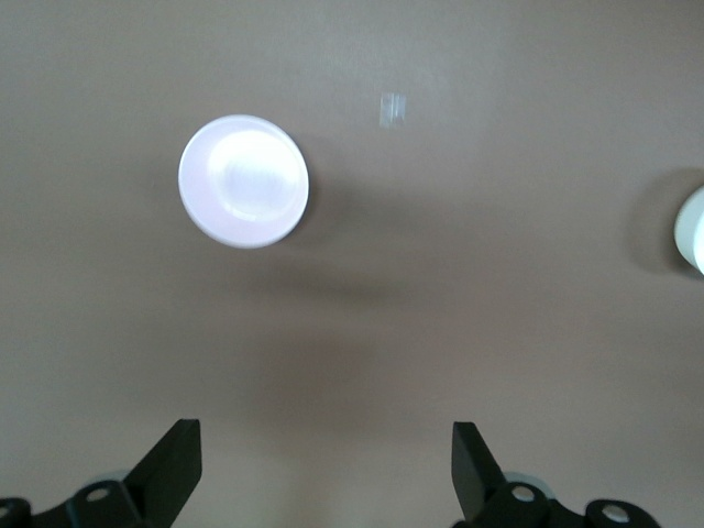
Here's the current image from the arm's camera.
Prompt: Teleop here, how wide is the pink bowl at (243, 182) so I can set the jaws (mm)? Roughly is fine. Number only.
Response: 124

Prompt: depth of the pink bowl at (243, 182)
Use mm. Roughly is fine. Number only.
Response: 432

